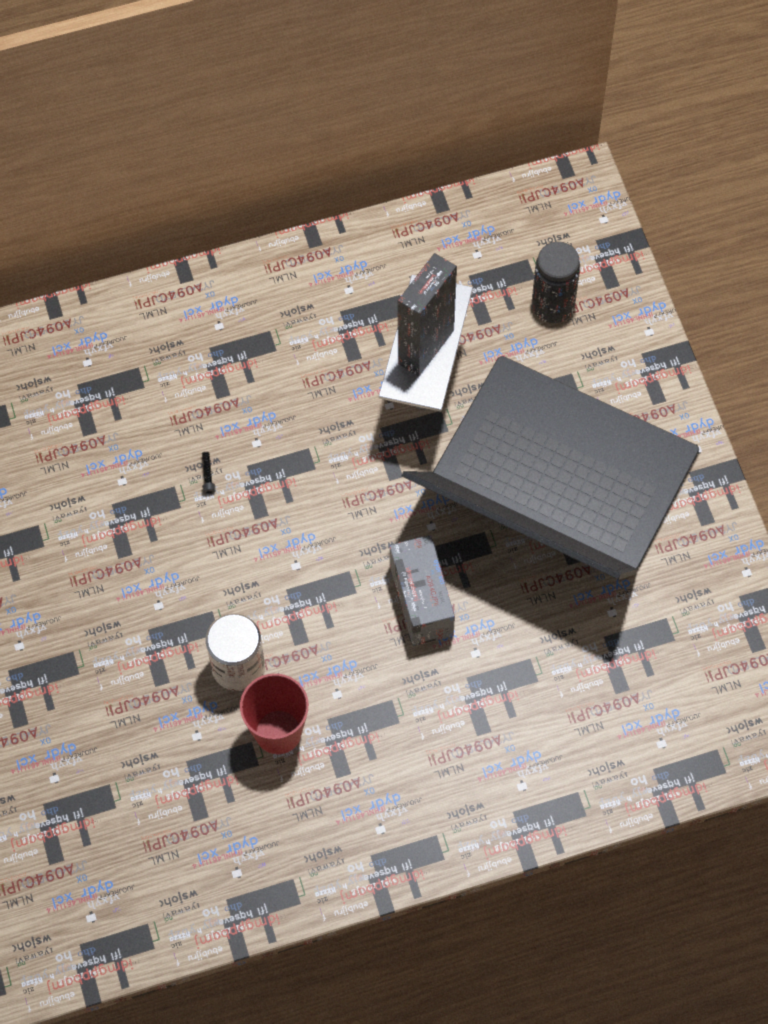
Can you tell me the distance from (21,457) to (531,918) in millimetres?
1138

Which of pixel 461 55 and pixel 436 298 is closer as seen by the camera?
pixel 436 298

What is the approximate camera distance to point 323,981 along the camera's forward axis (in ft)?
12.130

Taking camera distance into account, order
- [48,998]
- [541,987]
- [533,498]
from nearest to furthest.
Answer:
[48,998] < [533,498] < [541,987]

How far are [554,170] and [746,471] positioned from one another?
0.808 meters

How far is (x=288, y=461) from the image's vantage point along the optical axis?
330.0 centimetres

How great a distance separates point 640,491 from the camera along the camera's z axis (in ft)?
10.707

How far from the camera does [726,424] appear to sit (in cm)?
408.7

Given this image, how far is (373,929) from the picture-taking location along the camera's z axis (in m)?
3.730

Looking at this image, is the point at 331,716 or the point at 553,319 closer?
the point at 331,716

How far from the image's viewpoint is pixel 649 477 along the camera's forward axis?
3.272m

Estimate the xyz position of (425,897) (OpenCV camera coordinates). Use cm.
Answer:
(5.5, 50.7, 304.4)

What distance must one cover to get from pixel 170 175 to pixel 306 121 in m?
0.210

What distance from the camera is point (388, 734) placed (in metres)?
3.135

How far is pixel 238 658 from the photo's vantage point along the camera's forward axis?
3.064 meters

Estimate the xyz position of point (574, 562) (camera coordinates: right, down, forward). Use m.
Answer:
(0.266, 0.071, 3.234)

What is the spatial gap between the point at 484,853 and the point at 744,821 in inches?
34.00
